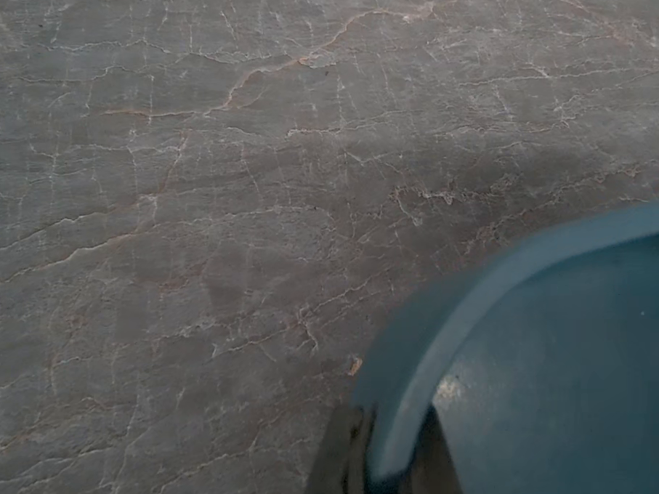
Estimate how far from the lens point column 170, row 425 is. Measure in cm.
The camera is 23 cm from point column 170, row 425.
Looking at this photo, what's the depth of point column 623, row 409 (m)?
About 0.16 m.
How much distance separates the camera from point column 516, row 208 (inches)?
I'd estimate 11 in.
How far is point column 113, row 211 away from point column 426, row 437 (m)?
0.25 m
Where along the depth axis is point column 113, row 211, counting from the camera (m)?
0.28 m, roughly.
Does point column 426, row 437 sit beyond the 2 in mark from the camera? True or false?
true
